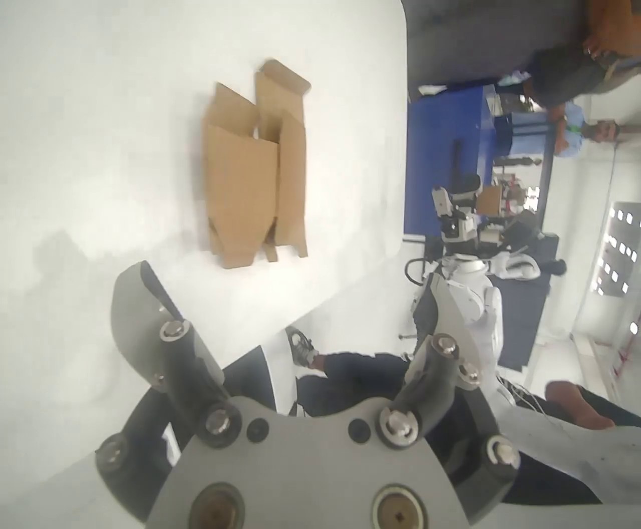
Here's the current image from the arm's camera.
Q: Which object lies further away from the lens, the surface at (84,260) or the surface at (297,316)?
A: The surface at (297,316).
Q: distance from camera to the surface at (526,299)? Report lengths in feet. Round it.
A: Approximately 12 feet.
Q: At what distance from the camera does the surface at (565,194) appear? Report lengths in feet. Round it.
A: Approximately 15 feet.
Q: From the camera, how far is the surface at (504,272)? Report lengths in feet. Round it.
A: Approximately 9 feet.
